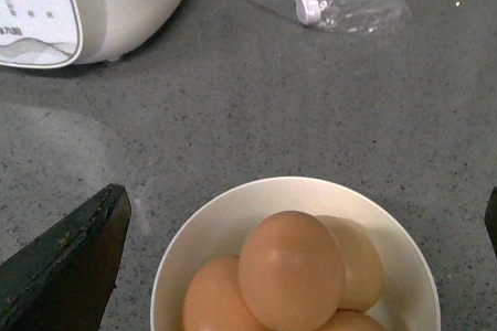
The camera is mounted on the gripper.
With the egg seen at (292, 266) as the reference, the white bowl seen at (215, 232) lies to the left in the picture.
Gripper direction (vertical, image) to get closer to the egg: down.
